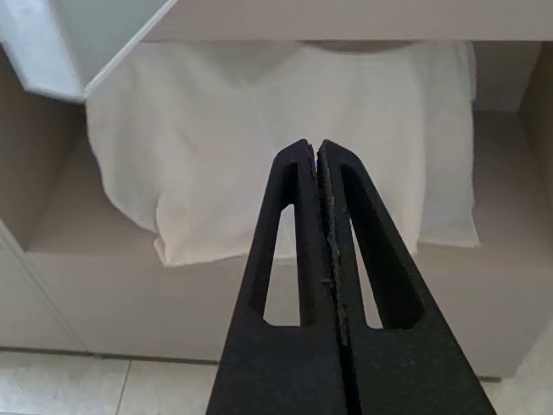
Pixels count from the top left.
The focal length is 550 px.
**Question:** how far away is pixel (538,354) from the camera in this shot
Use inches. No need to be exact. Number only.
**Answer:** 45

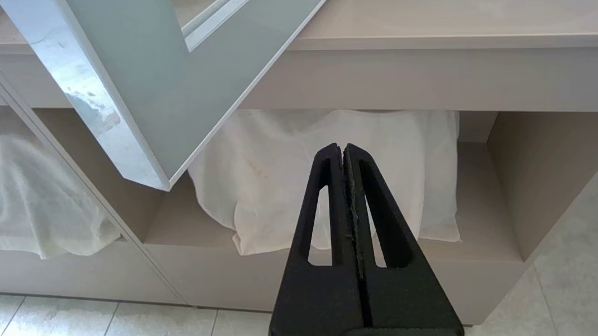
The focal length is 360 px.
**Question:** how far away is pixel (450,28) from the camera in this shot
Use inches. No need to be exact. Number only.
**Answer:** 15

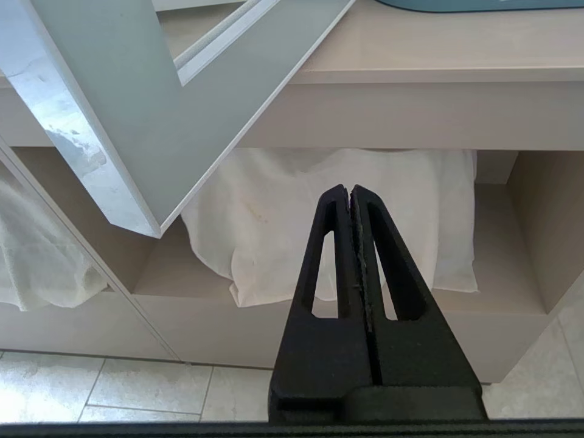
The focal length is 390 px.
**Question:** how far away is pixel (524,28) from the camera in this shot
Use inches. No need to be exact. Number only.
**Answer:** 16

